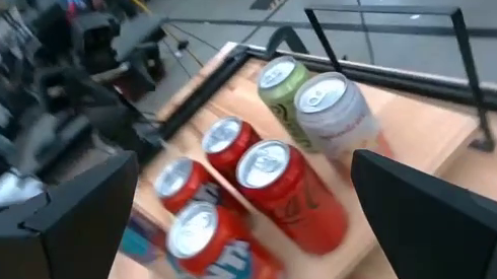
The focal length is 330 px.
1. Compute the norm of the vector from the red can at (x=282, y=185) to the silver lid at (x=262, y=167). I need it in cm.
2.6 centimeters
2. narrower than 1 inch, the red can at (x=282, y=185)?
no
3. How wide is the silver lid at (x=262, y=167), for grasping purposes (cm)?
5.4 centimeters
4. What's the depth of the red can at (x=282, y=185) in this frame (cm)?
27.9 centimeters
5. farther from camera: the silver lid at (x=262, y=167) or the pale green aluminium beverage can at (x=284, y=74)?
the pale green aluminium beverage can
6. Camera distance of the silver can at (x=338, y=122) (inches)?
11.9 inches
